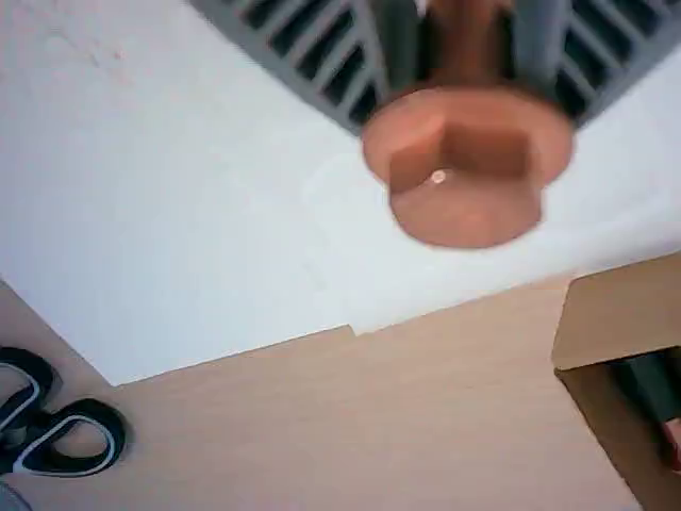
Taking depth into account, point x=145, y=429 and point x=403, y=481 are 0.14 meters apart.
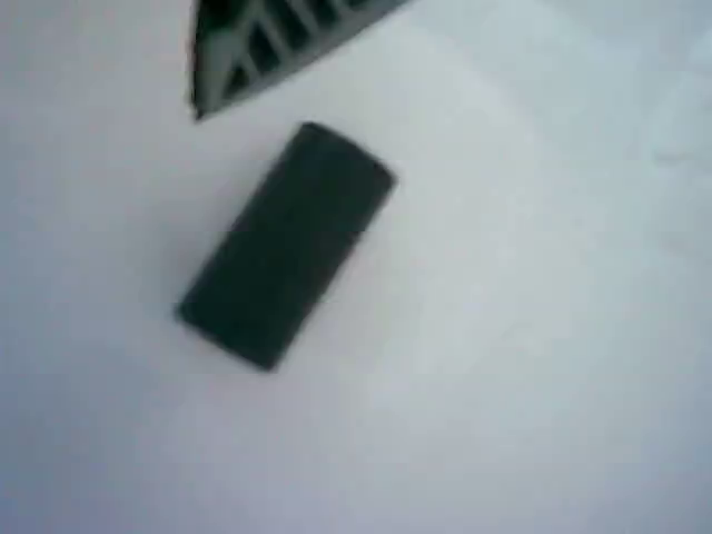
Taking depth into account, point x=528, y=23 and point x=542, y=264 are 0.10 meters apart.
